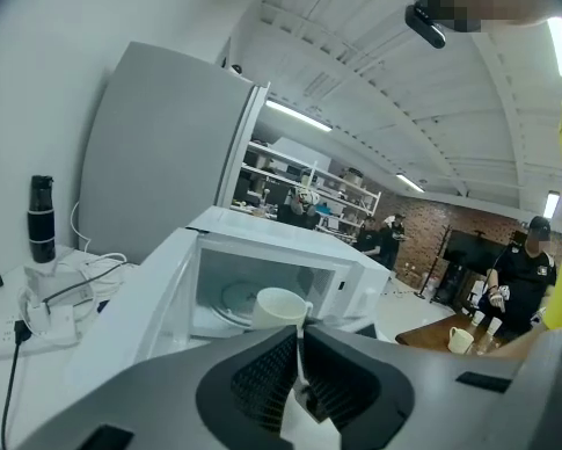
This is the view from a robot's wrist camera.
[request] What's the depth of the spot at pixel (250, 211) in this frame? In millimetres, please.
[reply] 2715 mm
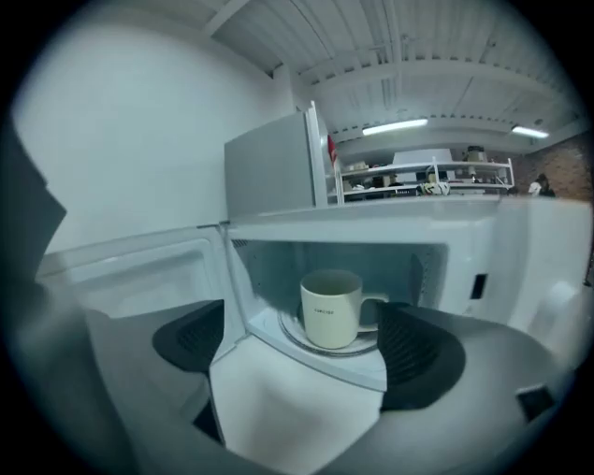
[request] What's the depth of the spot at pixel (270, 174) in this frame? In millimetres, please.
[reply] 608 mm
